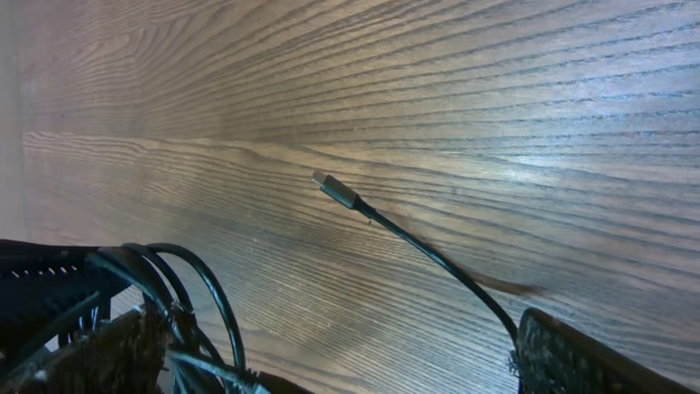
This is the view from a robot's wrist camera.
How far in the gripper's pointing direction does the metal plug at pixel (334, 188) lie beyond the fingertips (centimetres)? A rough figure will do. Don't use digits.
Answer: Sixteen centimetres.
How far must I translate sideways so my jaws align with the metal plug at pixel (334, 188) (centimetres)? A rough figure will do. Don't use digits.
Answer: One centimetre to the left.
